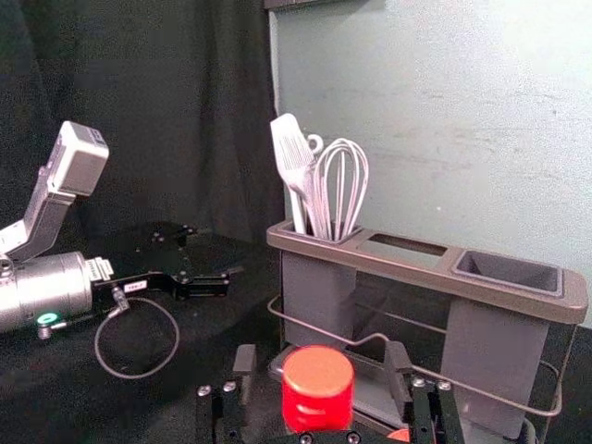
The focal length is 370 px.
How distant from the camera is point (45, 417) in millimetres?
340

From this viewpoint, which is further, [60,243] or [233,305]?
[60,243]

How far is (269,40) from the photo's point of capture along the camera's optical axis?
89.2 centimetres

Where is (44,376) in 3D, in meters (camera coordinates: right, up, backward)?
(-0.267, -0.164, -0.385)

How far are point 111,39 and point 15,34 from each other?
16.0 centimetres

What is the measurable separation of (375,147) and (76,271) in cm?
68.1

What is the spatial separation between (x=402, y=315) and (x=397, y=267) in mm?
259

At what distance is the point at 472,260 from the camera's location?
0.284m

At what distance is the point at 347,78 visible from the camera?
2.741 feet

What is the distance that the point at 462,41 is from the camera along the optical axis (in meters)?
0.693

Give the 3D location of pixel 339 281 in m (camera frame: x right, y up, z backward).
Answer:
(0.039, -0.051, -0.316)

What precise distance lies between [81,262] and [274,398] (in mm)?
225

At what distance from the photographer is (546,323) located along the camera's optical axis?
0.229 metres

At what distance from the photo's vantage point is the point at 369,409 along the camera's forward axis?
1.047 feet

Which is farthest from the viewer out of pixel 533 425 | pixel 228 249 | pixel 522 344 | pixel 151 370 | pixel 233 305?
pixel 228 249

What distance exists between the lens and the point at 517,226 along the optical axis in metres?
0.736

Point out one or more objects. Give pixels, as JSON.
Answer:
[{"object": "red cap", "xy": [316, 389]}]

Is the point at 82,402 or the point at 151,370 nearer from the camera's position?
the point at 82,402
